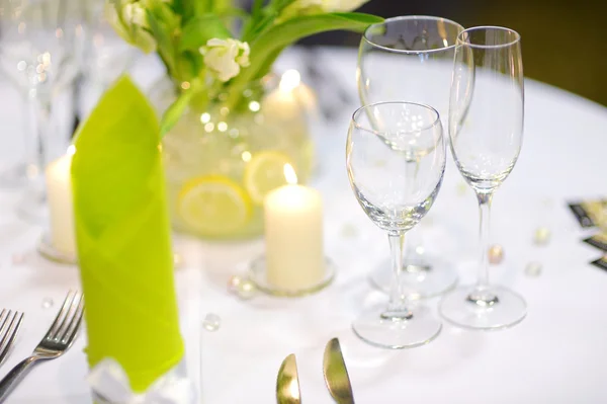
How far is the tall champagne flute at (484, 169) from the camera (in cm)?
113.6
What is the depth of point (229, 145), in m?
1.31
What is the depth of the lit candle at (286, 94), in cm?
137.7
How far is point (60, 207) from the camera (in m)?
1.28
